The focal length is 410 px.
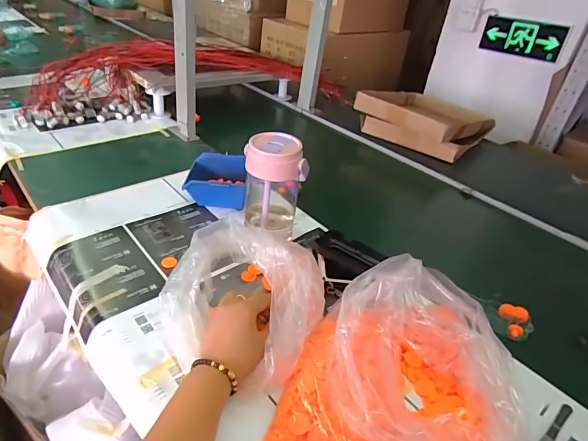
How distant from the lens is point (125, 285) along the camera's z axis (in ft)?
1.85

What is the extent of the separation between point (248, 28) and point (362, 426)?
2136 millimetres

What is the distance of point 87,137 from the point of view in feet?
3.05

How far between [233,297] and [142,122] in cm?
69.9

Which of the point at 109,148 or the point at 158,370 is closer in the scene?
the point at 158,370

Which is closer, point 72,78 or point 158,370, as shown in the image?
point 158,370

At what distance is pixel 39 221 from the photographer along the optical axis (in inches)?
26.04

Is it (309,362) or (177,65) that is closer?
(309,362)

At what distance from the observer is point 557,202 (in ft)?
4.53

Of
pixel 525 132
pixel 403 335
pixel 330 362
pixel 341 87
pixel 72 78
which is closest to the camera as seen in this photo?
pixel 330 362

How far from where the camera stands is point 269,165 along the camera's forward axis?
1.880 feet

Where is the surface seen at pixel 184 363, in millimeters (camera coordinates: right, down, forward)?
(-128, 167, 468)

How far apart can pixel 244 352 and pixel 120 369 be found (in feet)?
0.50

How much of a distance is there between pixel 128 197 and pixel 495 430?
64.5 cm

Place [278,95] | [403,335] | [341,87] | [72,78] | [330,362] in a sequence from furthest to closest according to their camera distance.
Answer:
[341,87], [278,95], [72,78], [403,335], [330,362]

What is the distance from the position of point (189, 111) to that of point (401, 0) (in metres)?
1.67

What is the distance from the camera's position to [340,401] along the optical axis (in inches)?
16.21

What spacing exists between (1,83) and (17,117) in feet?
1.52

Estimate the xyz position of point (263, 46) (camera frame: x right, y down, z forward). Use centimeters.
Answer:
(-15.6, -85.8, 201.1)

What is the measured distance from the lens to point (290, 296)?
1.589 feet

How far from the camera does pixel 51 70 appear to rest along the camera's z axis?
3.348 ft

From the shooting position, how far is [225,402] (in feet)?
1.40

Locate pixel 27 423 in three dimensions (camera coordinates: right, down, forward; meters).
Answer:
(-0.394, 0.300, 0.578)
